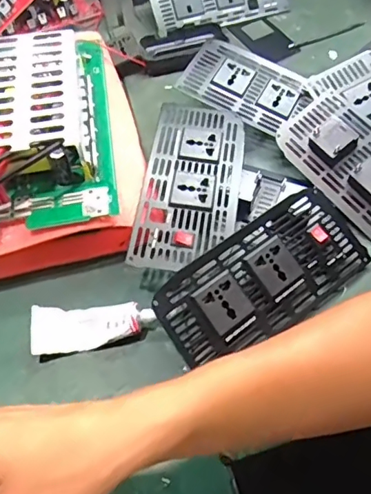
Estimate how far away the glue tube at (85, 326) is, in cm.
42.7
